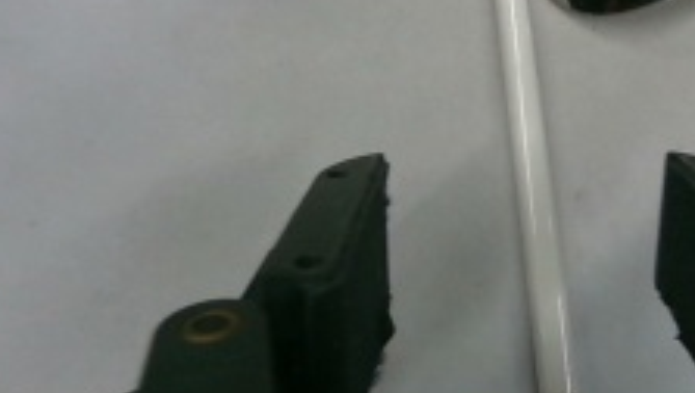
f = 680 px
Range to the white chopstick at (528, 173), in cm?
12.9

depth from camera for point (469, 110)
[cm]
13.1

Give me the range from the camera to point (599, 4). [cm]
12.6

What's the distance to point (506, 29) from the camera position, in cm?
13.1

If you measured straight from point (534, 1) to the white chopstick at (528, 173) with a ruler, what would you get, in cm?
3.5

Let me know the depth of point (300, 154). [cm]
13.5

